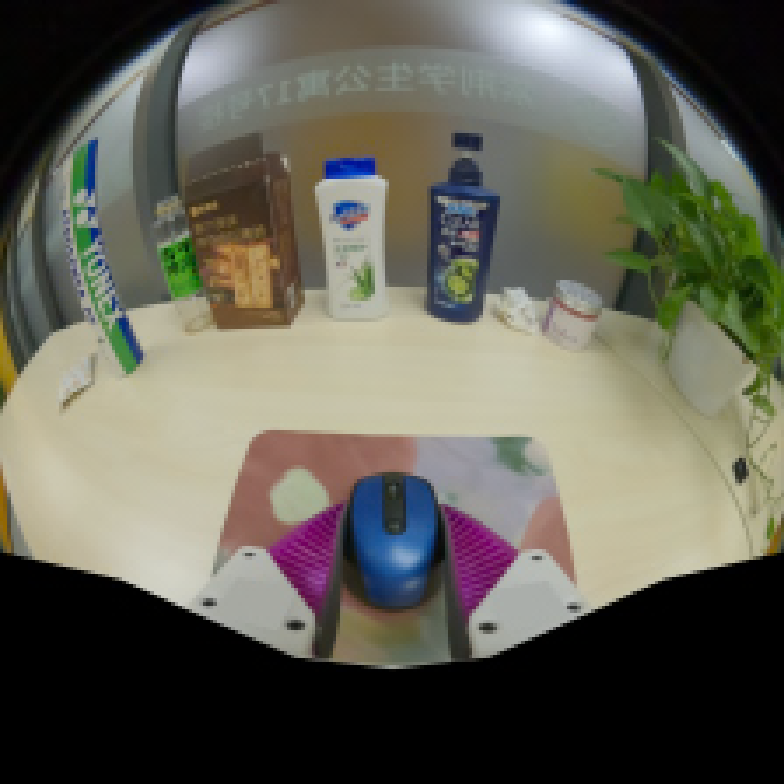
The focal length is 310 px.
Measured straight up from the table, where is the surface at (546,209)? roughly 14.0 centimetres
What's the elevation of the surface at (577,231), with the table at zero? roughly 11.4 centimetres
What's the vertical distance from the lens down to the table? roughly 20.7 centimetres
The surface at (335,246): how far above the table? roughly 10.1 centimetres
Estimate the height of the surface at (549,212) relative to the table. roughly 13.5 centimetres
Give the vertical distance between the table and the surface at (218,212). roughly 16.7 centimetres
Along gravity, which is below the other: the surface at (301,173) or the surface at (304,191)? the surface at (304,191)
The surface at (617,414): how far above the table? roughly 0.0 centimetres
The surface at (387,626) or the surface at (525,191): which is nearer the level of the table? the surface at (387,626)
